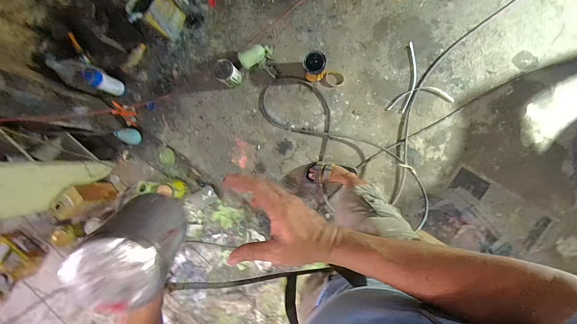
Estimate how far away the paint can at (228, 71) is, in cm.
128.9
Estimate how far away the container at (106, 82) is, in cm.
136.3
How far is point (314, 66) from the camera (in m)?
1.182
